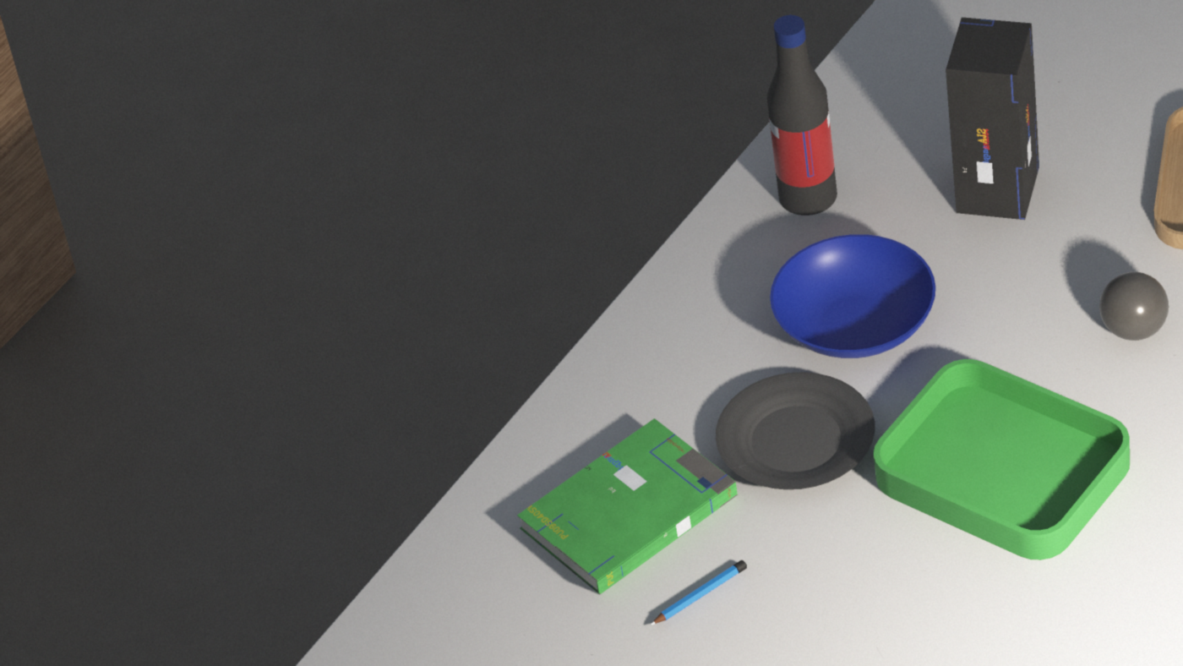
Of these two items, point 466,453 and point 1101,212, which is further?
point 466,453

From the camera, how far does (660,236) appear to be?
525.6cm

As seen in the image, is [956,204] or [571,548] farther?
[956,204]

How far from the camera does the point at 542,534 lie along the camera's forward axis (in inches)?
148.79

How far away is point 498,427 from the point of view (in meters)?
5.050

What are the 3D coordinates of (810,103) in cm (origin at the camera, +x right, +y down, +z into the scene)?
(21.7, -22.7, 396.5)

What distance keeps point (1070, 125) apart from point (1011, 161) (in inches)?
6.60

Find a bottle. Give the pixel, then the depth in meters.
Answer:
(800,125), 3.977 meters

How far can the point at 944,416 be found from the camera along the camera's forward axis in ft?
12.620

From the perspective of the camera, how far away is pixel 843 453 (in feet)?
12.531

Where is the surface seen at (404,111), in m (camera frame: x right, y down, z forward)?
(-0.256, -0.302, 5.486)

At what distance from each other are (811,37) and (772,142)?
1.490 m

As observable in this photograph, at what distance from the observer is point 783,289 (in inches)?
155.70

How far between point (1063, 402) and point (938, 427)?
12.4 centimetres

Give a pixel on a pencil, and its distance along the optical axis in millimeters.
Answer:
[700,592], 3721 millimeters

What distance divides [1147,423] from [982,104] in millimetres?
360

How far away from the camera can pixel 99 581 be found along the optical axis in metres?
4.948

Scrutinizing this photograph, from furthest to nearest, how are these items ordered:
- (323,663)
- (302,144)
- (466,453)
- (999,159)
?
(302,144) > (466,453) > (999,159) > (323,663)

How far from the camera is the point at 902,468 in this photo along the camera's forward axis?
3.806 meters
